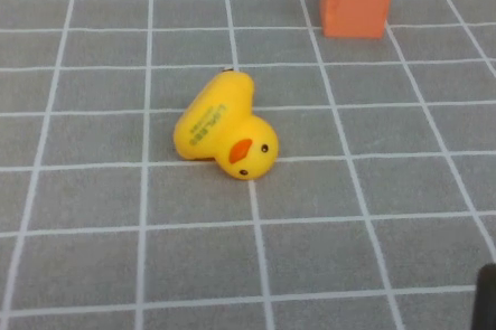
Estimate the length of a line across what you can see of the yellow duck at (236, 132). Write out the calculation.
True size ≈ 4.6 cm
Edges: (193, 100), (275, 161)
Size in the image = √((275 - 193)² + (161 - 100)²) = 102 px
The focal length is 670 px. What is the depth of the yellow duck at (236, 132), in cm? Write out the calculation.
Depth = focal length · true size / size in the image = 670 · 4.6 / 102 = 30.2 cm
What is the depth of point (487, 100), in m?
0.373
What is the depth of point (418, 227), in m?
0.298
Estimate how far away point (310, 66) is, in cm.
38.9
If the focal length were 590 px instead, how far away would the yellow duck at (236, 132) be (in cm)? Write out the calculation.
Depth = focal length · true size / size in the image = 590 · 4.6 / 102 = 26.6 cm
